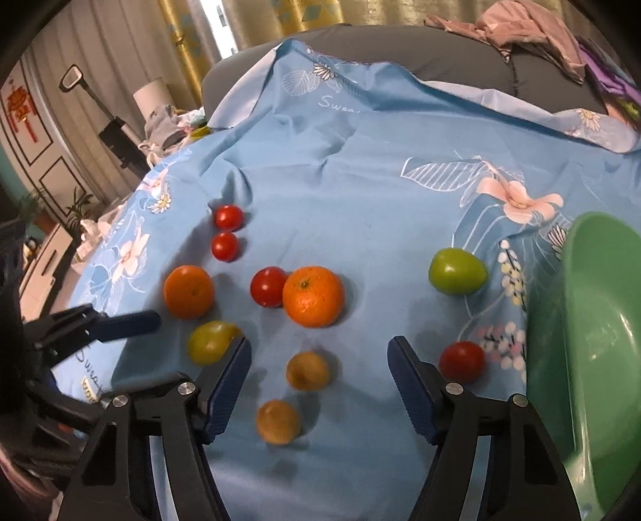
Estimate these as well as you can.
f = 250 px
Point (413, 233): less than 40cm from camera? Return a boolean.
true
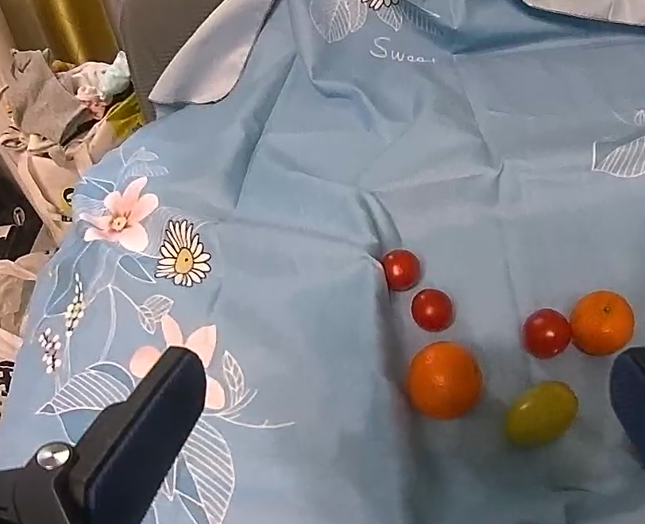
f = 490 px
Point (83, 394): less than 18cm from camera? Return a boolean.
false
